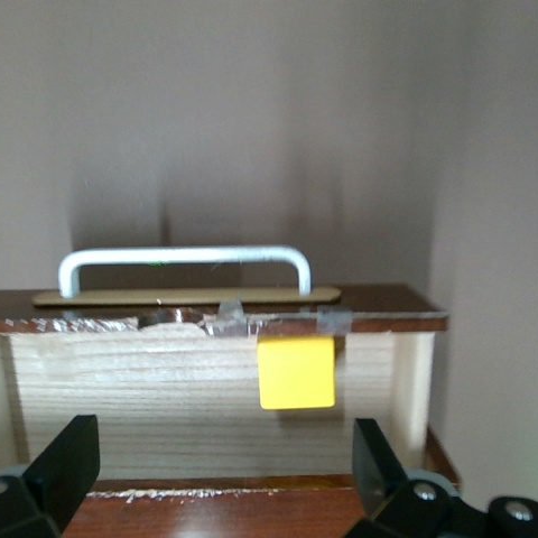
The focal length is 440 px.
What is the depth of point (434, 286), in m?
0.45
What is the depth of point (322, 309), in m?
0.26
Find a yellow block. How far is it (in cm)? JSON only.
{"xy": [296, 364], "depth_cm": 28.4}
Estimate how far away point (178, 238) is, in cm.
43.7
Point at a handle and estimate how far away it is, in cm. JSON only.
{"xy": [257, 252], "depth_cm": 28.0}
